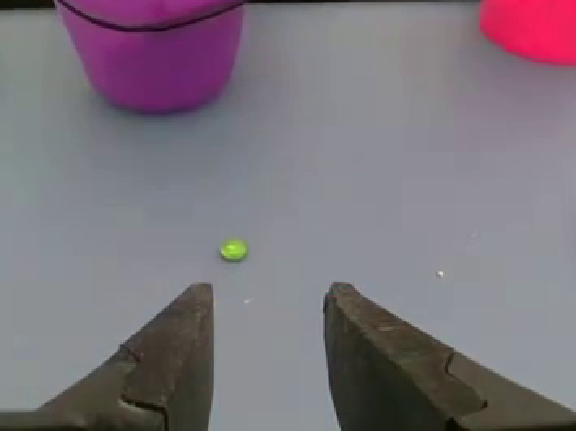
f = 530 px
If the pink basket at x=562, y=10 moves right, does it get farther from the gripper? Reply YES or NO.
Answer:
YES
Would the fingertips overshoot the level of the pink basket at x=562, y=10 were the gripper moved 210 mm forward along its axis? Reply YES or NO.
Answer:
NO
